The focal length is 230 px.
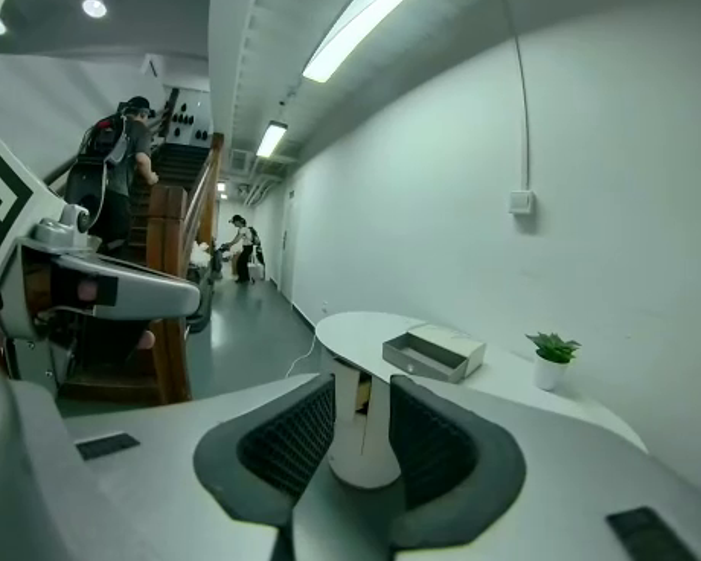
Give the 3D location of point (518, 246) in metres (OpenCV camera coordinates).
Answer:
(0.646, -0.126, 0.760)

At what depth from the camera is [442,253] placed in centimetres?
110.0

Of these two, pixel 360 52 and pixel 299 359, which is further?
pixel 299 359

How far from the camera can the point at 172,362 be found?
1.083m

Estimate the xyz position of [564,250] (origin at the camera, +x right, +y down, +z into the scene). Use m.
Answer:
(0.729, -0.093, 0.610)

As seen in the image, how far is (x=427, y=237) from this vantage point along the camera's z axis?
118.4 cm

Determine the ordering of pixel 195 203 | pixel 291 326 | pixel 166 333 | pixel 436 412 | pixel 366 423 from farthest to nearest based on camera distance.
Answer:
pixel 291 326 > pixel 195 203 > pixel 166 333 > pixel 366 423 > pixel 436 412

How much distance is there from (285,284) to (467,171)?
3.518 metres

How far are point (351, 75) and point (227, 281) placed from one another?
4.332m

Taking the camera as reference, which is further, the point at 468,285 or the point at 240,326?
the point at 240,326

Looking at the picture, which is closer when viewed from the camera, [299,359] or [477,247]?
[477,247]

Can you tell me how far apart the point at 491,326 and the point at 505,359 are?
166 millimetres

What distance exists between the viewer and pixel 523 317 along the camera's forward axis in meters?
0.749

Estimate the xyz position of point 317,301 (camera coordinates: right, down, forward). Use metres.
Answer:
(-0.372, 0.234, 2.614)

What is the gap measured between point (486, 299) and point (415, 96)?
1297mm

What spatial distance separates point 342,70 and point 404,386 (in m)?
2.343

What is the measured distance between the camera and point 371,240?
1.663 meters

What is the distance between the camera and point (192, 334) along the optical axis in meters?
2.258

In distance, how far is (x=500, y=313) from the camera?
32.91 inches

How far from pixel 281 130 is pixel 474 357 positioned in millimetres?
2685

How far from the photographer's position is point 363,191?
1.754m

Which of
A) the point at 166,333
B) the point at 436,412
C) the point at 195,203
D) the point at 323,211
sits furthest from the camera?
the point at 323,211

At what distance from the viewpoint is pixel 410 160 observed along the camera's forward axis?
127.4cm
